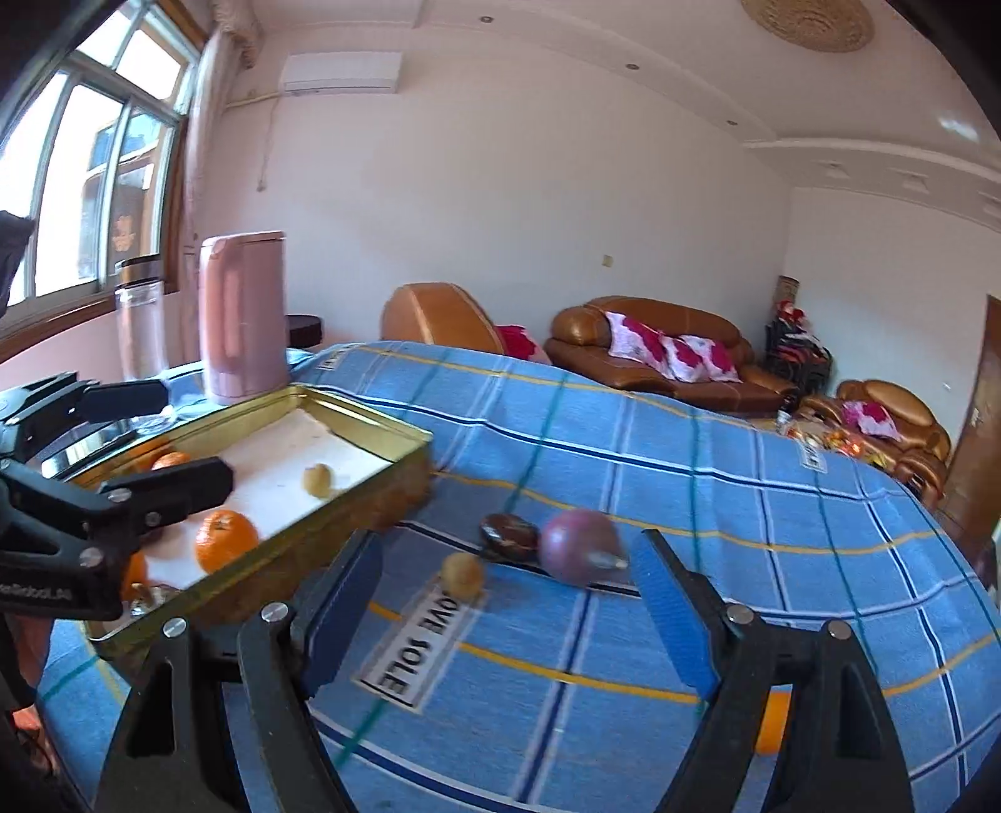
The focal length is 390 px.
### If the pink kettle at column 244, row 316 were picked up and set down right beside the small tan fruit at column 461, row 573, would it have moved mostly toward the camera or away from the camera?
toward the camera

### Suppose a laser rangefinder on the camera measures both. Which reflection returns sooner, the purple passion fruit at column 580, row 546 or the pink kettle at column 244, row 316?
the purple passion fruit

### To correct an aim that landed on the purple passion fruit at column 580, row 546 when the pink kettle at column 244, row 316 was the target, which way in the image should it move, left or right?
left

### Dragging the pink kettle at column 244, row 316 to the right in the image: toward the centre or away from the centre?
toward the centre

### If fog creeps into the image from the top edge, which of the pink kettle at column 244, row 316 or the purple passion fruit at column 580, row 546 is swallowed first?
the pink kettle

